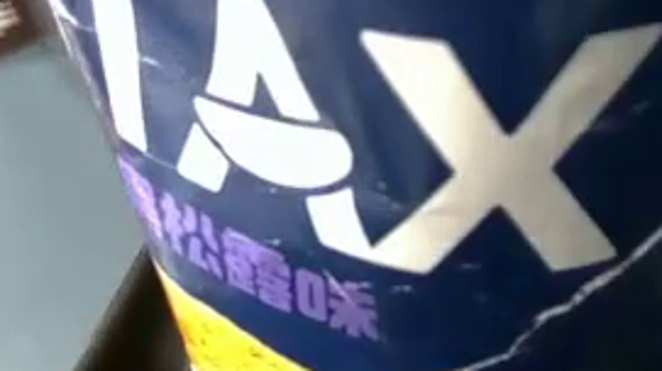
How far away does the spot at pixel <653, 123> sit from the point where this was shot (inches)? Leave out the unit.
1.8

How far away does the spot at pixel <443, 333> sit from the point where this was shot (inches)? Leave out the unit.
2.2

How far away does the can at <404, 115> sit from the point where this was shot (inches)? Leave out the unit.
1.8

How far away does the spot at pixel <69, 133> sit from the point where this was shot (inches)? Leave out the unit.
14.0

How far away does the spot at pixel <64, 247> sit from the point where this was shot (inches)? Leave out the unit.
12.2

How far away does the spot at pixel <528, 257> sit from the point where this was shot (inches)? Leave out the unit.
2.0

